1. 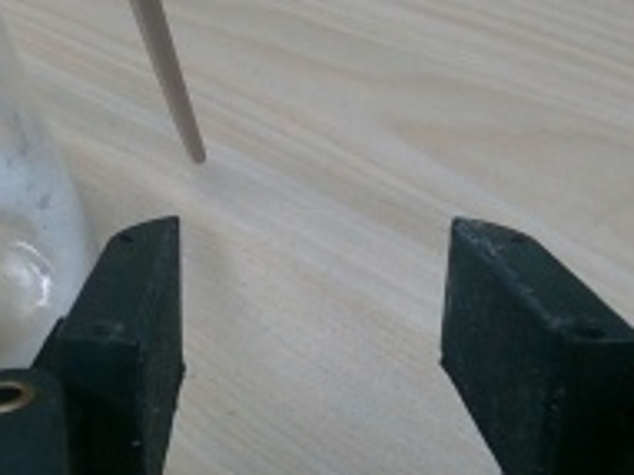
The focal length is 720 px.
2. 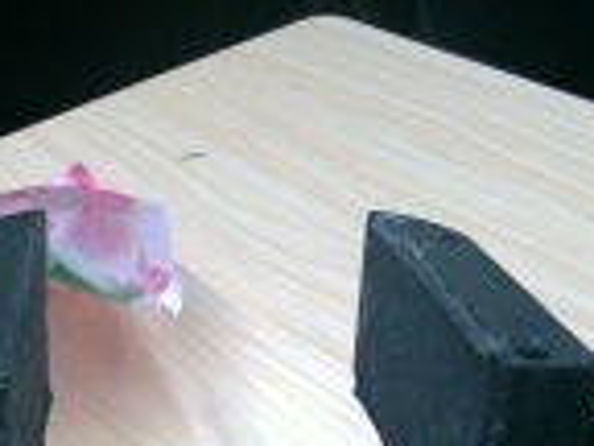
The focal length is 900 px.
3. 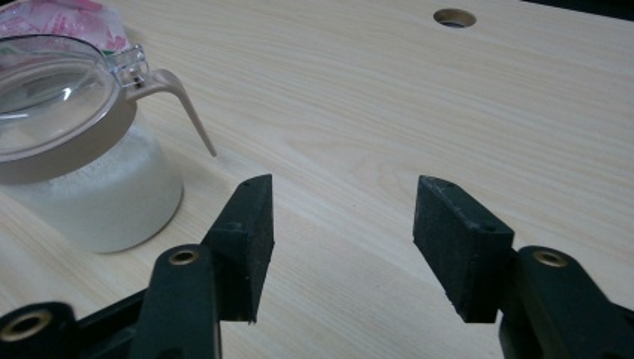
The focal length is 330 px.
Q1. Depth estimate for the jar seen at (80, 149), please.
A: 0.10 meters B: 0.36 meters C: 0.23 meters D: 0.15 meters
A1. D: 0.15 meters

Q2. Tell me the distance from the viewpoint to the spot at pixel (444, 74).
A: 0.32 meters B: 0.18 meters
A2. A: 0.32 meters

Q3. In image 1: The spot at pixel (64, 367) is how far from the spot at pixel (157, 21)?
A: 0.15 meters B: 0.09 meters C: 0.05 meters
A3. B: 0.09 meters

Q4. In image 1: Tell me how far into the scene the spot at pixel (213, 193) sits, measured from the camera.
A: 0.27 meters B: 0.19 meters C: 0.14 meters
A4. B: 0.19 meters

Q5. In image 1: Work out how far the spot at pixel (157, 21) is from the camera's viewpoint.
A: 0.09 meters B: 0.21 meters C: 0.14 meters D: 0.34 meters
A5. C: 0.14 meters

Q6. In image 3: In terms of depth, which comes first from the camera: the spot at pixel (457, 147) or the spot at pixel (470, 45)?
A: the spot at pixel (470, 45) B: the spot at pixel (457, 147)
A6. B: the spot at pixel (457, 147)

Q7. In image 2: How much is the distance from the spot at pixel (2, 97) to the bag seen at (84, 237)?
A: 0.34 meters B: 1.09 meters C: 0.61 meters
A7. B: 1.09 meters

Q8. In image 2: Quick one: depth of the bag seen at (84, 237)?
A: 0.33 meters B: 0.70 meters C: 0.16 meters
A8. A: 0.33 meters

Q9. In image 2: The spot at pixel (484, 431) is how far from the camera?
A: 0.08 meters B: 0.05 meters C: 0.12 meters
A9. A: 0.08 meters

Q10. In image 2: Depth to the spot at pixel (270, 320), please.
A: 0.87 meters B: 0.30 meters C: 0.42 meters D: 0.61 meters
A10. C: 0.42 meters

